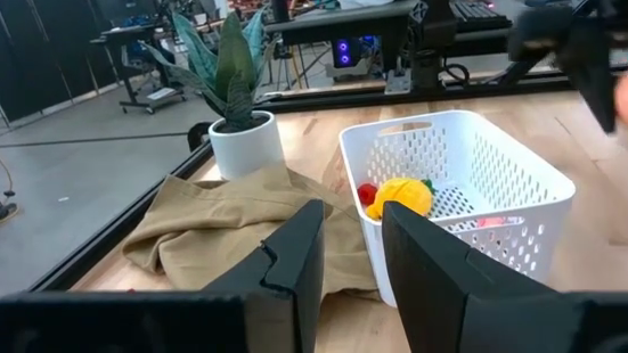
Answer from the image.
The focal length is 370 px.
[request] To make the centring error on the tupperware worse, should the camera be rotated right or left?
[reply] Left.
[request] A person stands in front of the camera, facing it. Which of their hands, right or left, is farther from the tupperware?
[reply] Right.
